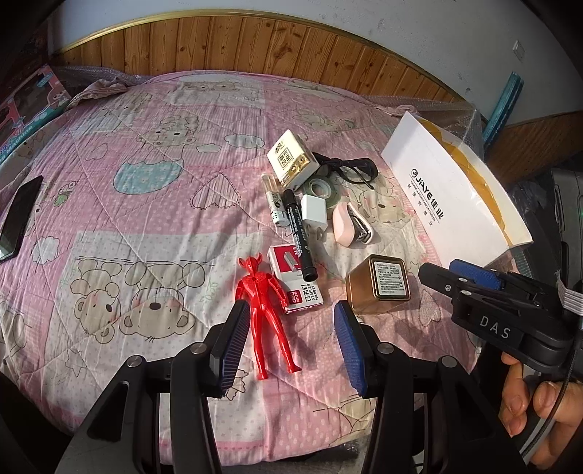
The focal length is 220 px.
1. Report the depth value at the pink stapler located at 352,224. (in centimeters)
The camera is 25.8 cm from the pink stapler located at 352,224.
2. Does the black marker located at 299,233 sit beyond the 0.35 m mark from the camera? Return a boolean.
false
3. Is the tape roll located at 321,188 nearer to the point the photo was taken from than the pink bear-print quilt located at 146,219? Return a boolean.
false
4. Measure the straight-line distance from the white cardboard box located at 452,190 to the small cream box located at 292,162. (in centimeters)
I get 24.0 cm.
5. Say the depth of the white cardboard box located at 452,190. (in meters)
Roughly 0.264 m from the viewpoint.
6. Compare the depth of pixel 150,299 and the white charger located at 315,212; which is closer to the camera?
Pixel 150,299.
